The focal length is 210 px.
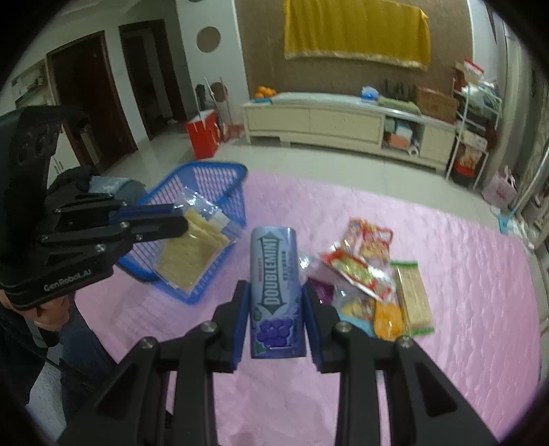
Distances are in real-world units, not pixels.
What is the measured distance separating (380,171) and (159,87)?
12.490 ft

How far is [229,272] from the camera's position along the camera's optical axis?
0.360 m

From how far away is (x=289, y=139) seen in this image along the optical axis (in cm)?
158.8

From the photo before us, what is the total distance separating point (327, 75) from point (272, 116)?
619 millimetres

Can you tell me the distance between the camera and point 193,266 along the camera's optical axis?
14.9 cm

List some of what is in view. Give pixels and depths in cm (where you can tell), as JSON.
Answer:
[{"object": "blue basket", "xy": [209, 178], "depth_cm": 40.9}, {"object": "red box", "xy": [202, 137], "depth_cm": 151.3}, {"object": "pink quilted tablecloth", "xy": [463, 326]}, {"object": "cream sideboard", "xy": [343, 120], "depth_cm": 130.1}, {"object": "purple Doublemint gum pack", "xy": [276, 278], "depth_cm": 10.7}]

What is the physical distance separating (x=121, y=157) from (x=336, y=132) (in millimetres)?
2853

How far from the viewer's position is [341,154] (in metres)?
1.458

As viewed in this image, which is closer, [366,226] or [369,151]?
[366,226]

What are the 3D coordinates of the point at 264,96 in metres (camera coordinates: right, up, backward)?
(-0.089, 1.117, -1.460)

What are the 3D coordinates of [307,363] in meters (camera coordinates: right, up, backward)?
(0.044, -0.177, -0.243)

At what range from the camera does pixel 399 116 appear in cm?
109.7

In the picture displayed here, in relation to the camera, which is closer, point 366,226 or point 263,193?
point 366,226

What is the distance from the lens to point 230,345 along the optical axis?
6.9 centimetres

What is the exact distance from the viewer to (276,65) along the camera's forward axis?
1421mm

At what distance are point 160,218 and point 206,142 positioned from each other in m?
1.679

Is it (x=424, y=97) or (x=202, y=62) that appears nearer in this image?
(x=424, y=97)

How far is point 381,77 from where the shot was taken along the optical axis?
45.86 inches
